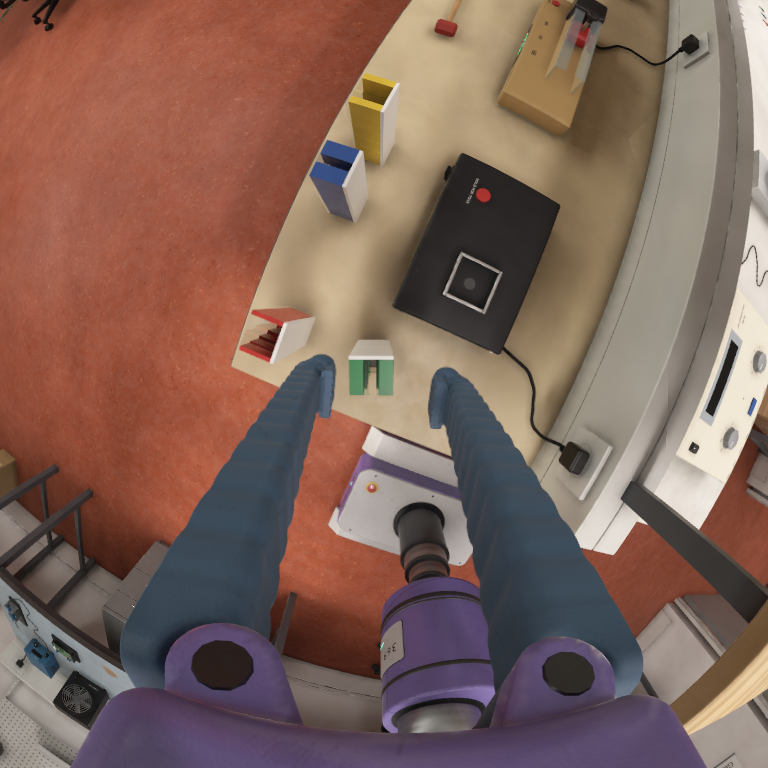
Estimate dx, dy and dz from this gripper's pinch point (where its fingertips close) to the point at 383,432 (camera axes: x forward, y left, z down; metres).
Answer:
(1.041, 0.001, 0.176)

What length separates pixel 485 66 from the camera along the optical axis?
43.2cm

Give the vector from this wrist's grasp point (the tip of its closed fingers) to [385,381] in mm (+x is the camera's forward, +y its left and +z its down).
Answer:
(73, -3, -8)

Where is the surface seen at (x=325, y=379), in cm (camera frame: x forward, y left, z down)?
(26.6, 4.3, -0.3)

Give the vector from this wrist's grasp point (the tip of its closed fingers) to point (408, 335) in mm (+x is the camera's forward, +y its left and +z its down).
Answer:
(232, -38, -77)

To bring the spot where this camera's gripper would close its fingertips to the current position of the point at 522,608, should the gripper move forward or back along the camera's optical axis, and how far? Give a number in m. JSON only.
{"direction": "back", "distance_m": 0.239}

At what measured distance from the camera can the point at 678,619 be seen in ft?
5.39

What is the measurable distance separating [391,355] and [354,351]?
5.0 cm

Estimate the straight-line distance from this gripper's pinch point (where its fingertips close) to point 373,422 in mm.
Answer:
267

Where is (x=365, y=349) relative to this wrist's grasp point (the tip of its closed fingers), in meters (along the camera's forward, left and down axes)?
(0.118, 0.020, -0.045)

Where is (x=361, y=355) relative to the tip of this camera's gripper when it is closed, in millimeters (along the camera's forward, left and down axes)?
(69, 22, -34)

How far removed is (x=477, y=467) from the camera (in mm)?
140

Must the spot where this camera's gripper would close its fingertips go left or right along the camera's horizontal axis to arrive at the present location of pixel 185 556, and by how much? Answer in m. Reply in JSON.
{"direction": "left", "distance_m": 0.041}

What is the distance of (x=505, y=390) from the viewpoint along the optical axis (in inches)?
21.85

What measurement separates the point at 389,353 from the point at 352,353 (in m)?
0.04

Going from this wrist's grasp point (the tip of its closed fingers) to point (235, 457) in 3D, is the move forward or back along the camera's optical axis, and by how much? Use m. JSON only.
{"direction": "back", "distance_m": 0.188}

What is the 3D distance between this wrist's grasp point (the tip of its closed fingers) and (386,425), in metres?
0.27

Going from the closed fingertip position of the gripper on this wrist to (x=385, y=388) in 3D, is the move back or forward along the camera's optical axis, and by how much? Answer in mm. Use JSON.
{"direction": "forward", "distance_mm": 74}

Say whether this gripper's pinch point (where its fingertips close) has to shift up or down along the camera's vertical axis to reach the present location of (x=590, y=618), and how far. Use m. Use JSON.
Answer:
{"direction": "down", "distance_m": 0.043}

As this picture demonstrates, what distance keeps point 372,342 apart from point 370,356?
13.1 cm
